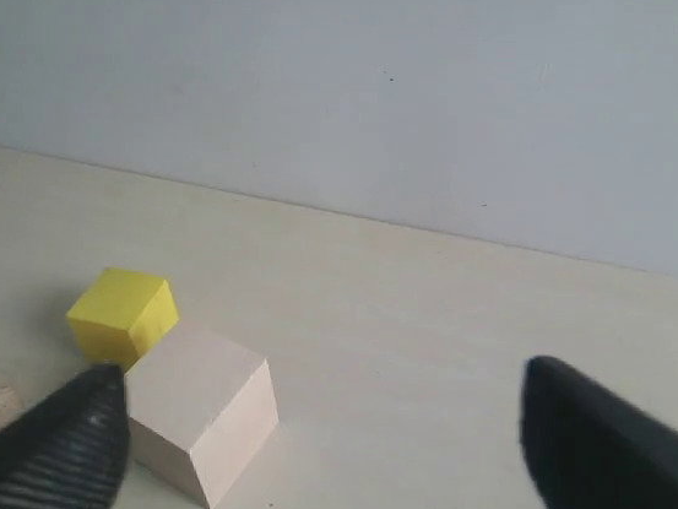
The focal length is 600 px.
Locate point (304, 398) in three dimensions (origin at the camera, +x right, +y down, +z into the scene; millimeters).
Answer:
(-28, 114, 486)

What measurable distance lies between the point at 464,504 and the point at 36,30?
2.073 ft

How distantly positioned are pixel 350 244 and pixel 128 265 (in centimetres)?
22.5

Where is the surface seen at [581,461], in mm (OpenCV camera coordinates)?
(38, 33, 99)

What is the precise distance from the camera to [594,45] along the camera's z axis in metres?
0.457

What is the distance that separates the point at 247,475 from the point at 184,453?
0.082m

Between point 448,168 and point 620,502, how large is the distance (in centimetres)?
50.8

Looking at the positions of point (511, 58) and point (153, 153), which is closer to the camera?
point (511, 58)

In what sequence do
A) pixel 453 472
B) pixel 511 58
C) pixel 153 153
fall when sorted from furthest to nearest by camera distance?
pixel 153 153 → pixel 511 58 → pixel 453 472

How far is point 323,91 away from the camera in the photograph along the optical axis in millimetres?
571

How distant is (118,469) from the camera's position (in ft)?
0.375

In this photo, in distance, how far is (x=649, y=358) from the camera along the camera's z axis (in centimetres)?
50.2

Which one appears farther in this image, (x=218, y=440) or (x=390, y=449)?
(x=390, y=449)

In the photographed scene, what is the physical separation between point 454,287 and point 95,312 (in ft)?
1.034

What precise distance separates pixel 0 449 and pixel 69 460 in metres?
0.013

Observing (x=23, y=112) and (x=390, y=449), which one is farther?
(x=23, y=112)

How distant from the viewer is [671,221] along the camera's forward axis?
1.750ft

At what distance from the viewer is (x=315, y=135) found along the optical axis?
0.610m

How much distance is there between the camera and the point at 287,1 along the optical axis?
0.523 metres

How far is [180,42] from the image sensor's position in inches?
23.31

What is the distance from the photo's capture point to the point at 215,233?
63.7 centimetres

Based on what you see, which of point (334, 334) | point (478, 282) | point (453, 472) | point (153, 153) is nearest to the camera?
point (453, 472)

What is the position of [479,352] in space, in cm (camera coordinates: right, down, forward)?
(11.7, 8.1, 51.2)
